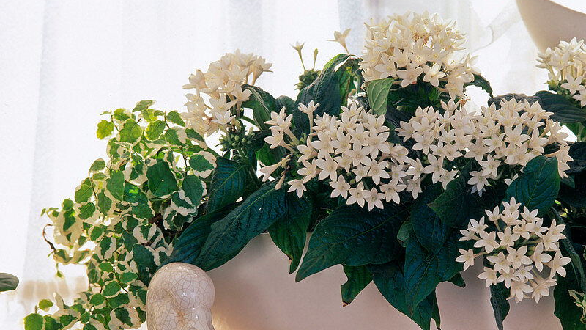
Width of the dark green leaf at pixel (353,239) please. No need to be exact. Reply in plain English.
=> Around 3 cm, I'd say.
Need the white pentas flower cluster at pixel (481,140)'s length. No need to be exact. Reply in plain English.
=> close to 9 cm
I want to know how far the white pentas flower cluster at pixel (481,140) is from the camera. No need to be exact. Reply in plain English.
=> That's 68 cm.
